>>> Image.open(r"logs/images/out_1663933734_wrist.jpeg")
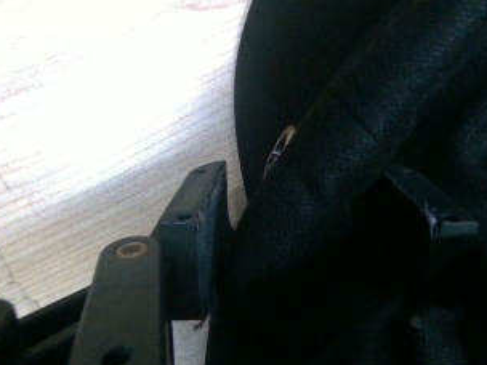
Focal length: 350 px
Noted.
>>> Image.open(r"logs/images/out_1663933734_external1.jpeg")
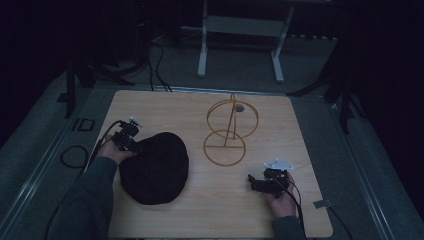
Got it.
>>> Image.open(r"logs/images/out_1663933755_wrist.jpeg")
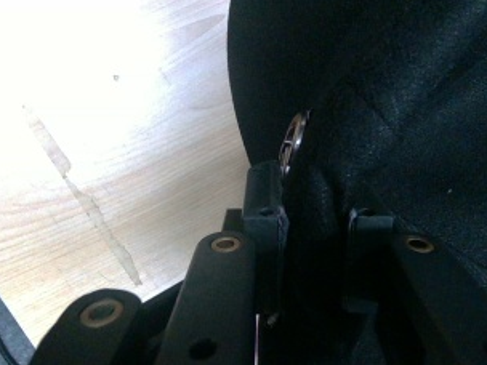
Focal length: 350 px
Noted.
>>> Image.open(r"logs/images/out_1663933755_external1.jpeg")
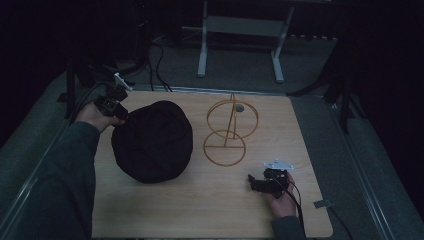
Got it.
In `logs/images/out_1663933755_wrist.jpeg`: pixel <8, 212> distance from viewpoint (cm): 25
